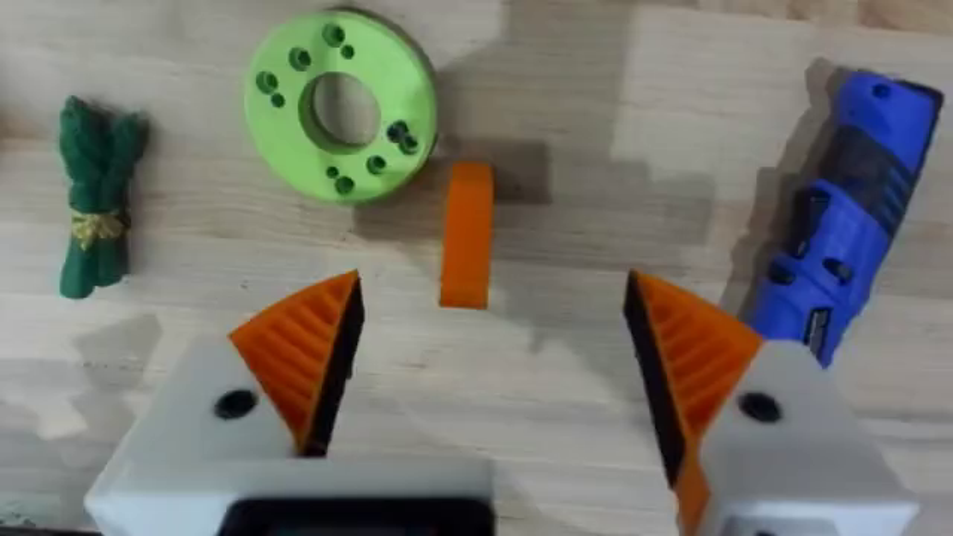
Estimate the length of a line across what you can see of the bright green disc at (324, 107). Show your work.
Real span: about 8.8 cm
Edge pixels: (244, 107), (435, 107)
Span in the image = 435 - 244 = 191 px
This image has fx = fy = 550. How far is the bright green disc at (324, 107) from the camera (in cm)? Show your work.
Distance from the camera = focal length * real span / span in the image = 550 * 8.8 / 191 = 25.3 cm
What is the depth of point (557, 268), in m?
0.31
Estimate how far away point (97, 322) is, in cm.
32.2
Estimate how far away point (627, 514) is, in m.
0.39
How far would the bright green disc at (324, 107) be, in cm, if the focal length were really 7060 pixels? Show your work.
Distance from the camera = focal length * real span / span in the image = 7060 * 8.8 / 191 = 325.3 cm
